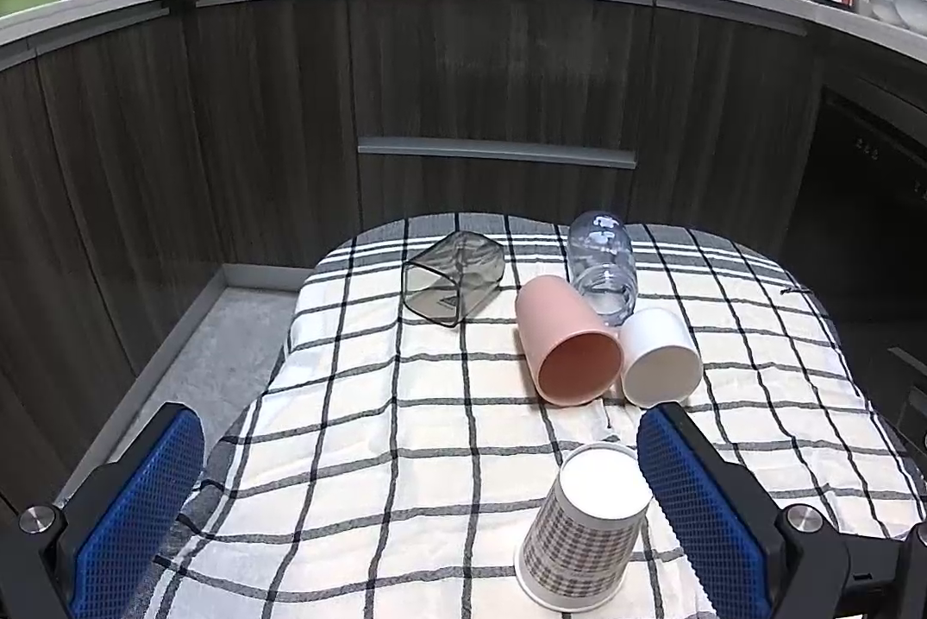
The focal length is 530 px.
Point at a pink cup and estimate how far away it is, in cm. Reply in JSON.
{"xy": [557, 366], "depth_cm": 42.4}
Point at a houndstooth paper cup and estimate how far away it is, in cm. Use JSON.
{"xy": [577, 546], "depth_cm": 23.8}
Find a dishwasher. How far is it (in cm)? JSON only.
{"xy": [868, 226], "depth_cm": 71.1}
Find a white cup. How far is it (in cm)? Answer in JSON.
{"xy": [663, 366], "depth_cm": 38.3}
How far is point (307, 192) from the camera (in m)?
1.186
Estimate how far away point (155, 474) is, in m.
0.081
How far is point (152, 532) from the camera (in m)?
0.076
